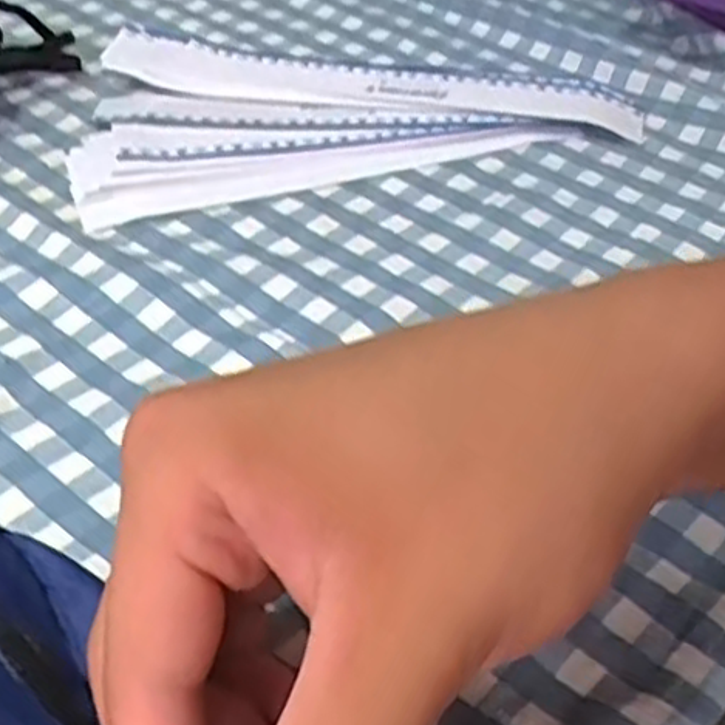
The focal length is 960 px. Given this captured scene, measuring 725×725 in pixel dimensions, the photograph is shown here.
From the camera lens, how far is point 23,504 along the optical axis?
10.65 inches

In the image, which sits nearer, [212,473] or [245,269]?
[212,473]

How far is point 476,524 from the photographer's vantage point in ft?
0.525

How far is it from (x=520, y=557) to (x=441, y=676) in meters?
0.024

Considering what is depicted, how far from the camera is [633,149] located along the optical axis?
0.413 meters

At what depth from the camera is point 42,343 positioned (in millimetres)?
316

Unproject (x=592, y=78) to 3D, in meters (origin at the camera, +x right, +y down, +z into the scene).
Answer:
(0.106, -0.130, 0.446)

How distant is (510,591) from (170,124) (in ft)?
0.974

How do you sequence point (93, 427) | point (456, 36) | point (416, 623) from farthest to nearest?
point (456, 36)
point (93, 427)
point (416, 623)

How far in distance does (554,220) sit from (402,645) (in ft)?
0.829

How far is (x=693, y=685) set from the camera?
9.22 inches

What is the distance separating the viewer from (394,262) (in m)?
0.355

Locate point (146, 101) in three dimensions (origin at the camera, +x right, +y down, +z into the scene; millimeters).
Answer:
(-95, -114, 428)

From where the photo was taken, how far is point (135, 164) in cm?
38.1

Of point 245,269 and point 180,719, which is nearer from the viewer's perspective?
point 180,719

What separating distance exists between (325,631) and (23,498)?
0.143m

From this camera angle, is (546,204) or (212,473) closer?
(212,473)

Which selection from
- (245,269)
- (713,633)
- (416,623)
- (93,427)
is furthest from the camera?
(245,269)

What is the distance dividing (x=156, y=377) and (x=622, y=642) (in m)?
0.162

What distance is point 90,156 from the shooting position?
15.22 inches

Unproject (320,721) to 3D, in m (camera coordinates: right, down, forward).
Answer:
(-0.007, 0.058, 0.153)

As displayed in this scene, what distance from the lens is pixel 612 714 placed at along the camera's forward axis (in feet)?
0.740

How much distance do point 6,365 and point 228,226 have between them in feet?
0.331
